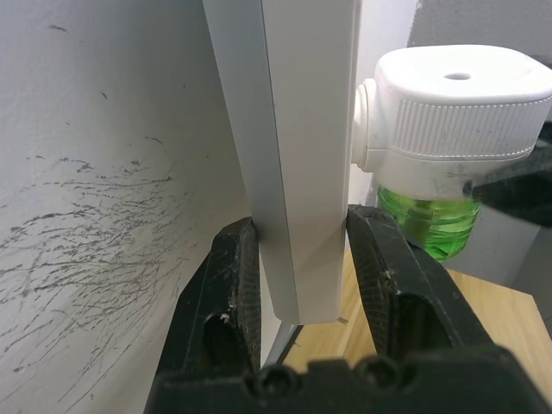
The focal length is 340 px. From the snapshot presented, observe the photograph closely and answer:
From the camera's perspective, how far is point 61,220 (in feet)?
0.265

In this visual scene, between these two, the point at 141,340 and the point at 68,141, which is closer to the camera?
the point at 68,141

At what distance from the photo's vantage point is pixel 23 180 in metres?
0.071

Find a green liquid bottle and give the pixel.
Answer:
(431, 224)

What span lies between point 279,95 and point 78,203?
0.183ft

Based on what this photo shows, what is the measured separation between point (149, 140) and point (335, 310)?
89mm

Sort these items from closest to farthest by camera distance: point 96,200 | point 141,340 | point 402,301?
1. point 402,301
2. point 96,200
3. point 141,340

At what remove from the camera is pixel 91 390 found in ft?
0.349

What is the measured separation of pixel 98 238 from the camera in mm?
93

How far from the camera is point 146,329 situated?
0.412 feet

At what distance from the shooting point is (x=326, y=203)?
92 mm

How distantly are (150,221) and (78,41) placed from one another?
0.055m

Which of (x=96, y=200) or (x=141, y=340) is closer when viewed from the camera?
(x=96, y=200)

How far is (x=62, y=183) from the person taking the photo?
78 mm

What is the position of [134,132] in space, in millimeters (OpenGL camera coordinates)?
(-39, 20, -93)

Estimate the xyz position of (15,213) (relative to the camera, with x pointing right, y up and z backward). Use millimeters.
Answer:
(-55, -2, -71)

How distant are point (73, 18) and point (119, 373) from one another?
109 mm

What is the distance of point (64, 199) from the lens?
8.0cm
